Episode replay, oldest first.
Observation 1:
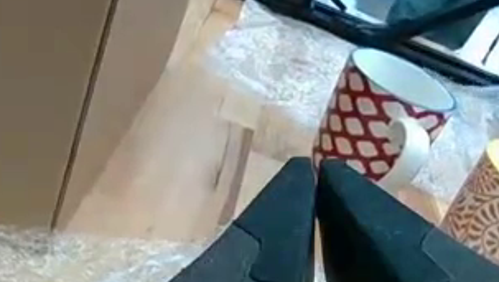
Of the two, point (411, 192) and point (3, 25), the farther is point (411, 192).
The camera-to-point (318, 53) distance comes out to 63.9 cm.
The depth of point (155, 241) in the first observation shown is 30.4 cm.
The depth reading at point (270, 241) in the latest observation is 7.0 cm.
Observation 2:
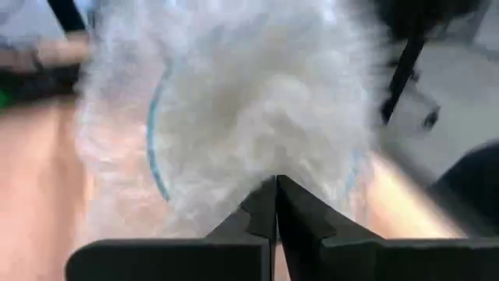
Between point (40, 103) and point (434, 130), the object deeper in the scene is point (434, 130).
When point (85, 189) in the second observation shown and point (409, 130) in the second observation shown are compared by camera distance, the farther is point (409, 130) in the second observation shown.
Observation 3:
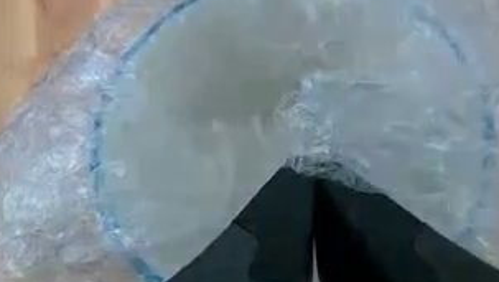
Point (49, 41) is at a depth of 26.6 cm.
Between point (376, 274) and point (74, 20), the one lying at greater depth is point (74, 20).
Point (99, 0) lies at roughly 27.6 cm from the camera.
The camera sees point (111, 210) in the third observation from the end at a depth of 31.1 cm.
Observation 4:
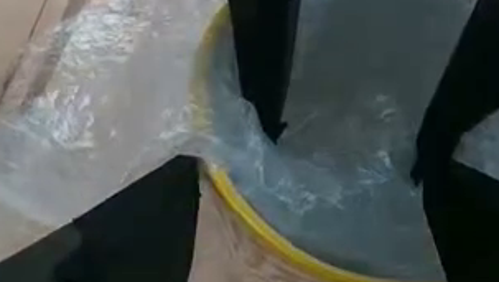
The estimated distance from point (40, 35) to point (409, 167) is 18.2 cm.
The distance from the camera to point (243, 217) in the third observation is 7.8 cm.
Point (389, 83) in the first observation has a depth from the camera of 35.4 cm.
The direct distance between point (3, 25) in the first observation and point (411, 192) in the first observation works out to 35.5 cm.
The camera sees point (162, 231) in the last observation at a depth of 8.1 cm.
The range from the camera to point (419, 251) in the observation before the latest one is 6.7 cm.
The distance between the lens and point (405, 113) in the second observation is 134.8 cm.
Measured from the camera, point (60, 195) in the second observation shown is 18.3 cm away.
